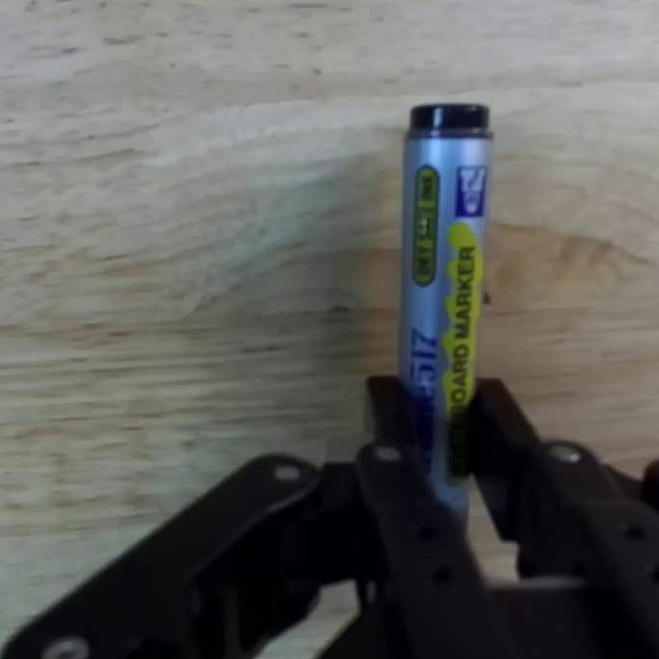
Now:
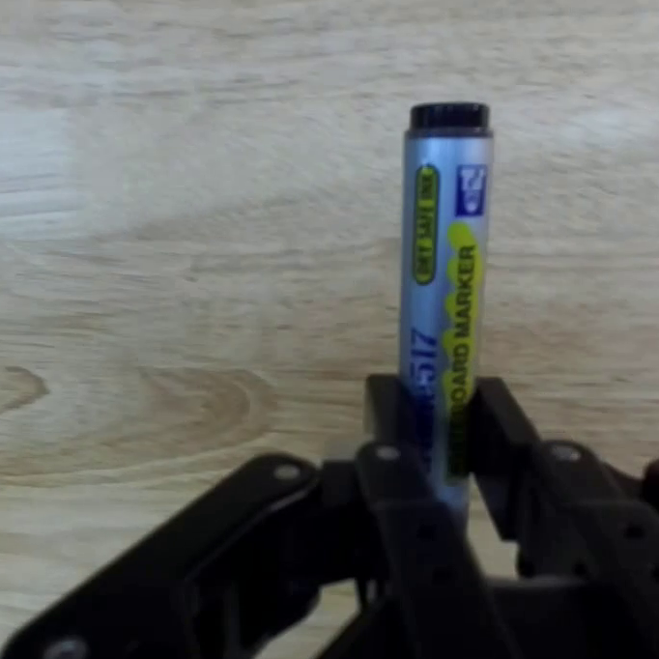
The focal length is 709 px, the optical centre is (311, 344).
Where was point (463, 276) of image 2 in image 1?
moved
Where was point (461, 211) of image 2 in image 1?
moved
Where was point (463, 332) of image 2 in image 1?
moved
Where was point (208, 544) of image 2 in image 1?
on the gripper
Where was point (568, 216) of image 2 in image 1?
out of view
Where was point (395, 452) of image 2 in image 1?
on the gripper
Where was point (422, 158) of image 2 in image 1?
moved
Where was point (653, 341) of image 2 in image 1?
out of view
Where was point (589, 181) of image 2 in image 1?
out of view
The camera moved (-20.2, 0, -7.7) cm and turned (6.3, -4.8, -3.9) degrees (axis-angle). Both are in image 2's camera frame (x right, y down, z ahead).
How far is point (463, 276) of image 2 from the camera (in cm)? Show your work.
Match in image 1: it moved, so can't triangulate
Depth by eye ≈ 15.0 cm
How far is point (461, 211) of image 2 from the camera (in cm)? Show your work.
Match in image 1: it moved, so can't triangulate
Depth by eye ≈ 14.6 cm
